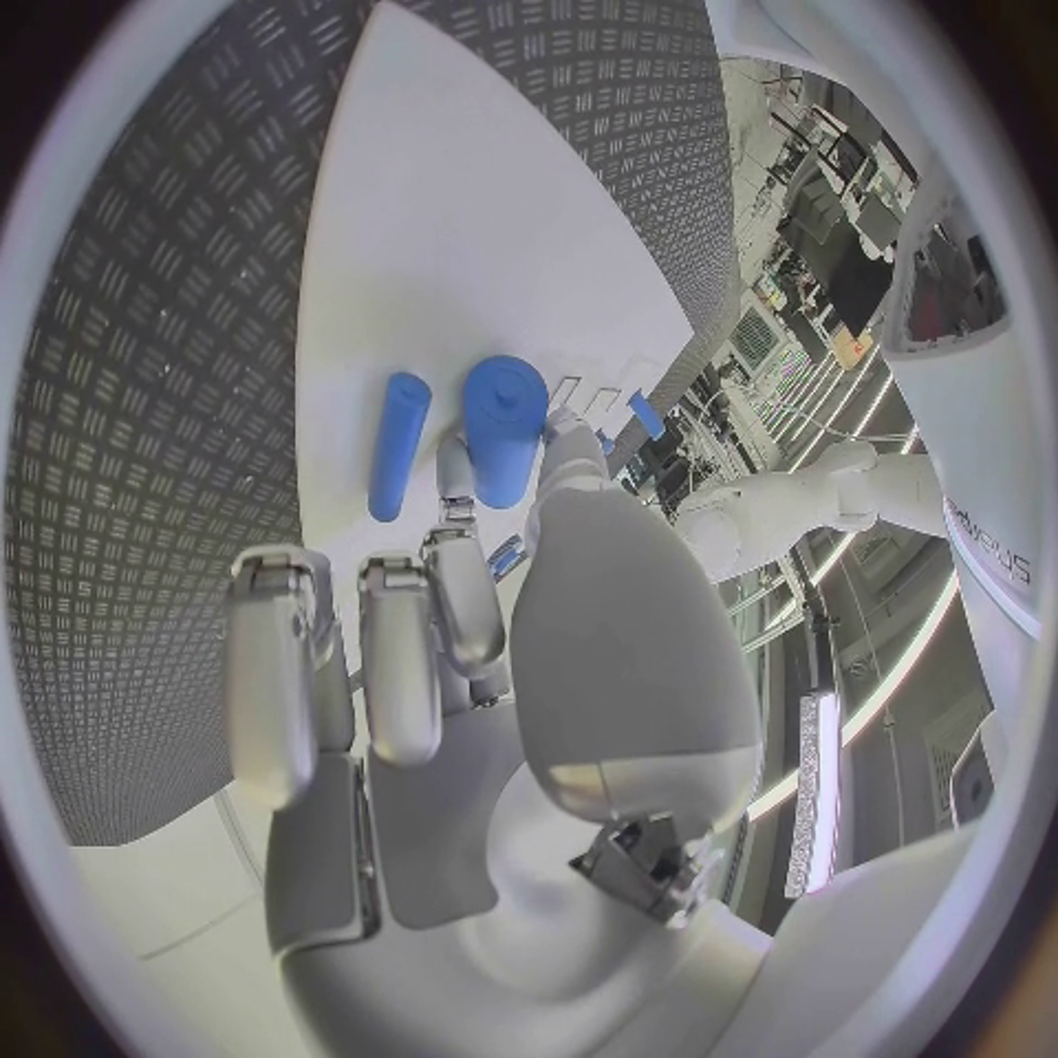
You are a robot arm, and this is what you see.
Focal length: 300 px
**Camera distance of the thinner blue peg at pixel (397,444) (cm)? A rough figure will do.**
9 cm.

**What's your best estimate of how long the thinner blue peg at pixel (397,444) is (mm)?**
49 mm.

